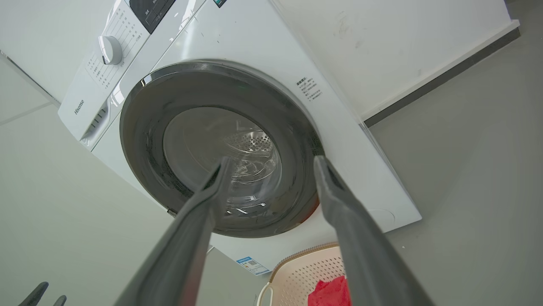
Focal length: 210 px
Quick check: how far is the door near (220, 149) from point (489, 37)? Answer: 112.8 cm
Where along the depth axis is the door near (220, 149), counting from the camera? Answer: 56.2 cm
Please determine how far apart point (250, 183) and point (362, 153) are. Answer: 31.4 cm
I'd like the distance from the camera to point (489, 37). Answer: 78.5 cm
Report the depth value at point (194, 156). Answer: 58.3 cm
